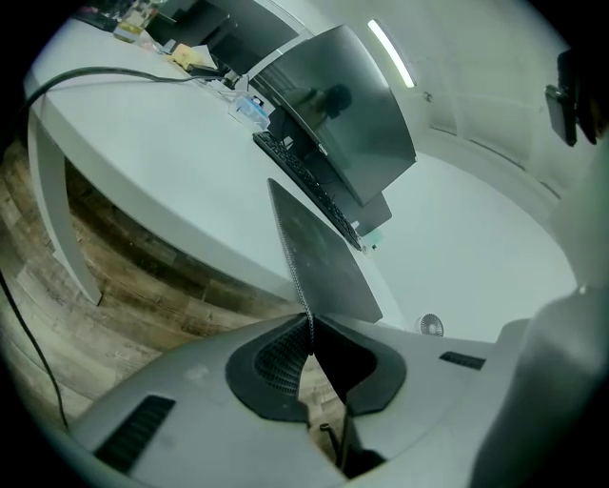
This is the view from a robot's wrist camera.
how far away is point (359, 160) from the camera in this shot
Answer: 0.469 meters
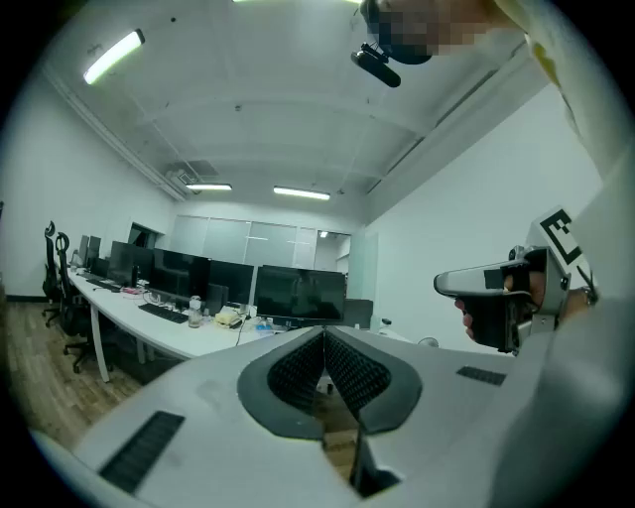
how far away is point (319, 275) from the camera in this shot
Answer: 1.074 meters
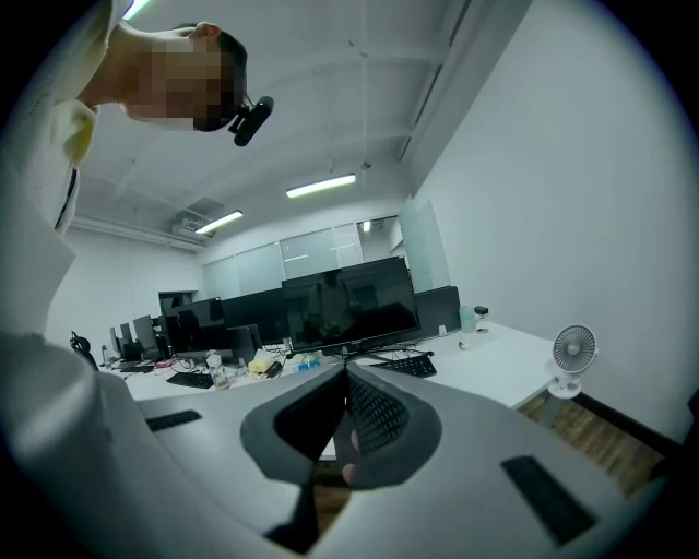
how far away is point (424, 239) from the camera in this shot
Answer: 2.332 meters
